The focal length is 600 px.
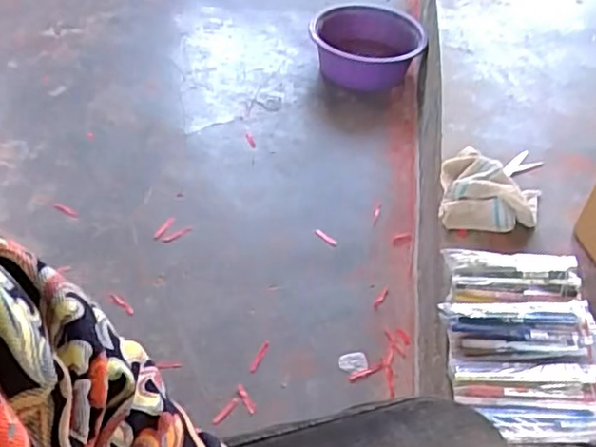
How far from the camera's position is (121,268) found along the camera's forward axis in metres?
1.062

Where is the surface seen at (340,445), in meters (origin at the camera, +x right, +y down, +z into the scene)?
(0.028, 0.146, 0.392)

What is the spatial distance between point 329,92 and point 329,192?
329mm

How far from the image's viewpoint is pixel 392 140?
1.376 metres

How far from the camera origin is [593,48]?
1376 mm

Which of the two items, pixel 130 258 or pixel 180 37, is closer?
pixel 130 258

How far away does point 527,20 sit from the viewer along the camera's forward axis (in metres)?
1.426

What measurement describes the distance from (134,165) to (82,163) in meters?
0.121

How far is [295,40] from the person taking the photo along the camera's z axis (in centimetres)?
159.1

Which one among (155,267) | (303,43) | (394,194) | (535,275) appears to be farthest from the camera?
(303,43)

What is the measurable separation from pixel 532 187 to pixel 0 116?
1.169 m

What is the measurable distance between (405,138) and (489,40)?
271 millimetres

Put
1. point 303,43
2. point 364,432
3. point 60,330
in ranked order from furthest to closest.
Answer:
1. point 303,43
2. point 364,432
3. point 60,330

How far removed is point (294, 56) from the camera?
1.576 metres

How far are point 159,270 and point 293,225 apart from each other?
272 millimetres

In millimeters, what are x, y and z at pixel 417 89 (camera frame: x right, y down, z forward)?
(286, -319, 1446)

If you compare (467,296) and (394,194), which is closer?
(467,296)

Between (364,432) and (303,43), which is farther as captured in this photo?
(303,43)

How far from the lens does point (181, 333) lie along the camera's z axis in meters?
0.984

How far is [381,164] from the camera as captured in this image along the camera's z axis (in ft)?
4.301

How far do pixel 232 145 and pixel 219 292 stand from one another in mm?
403

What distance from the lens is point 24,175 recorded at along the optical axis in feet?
4.173

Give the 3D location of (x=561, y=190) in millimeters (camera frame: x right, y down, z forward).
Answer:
(427, -53, 977)
